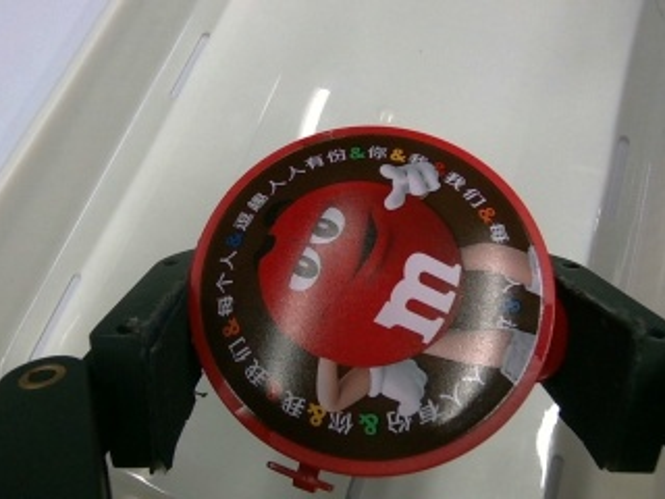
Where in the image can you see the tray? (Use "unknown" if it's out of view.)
x=142, y=156
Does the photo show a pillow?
no
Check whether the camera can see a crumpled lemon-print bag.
no
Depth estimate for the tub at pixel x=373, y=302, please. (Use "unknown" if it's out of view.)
2.8 inches
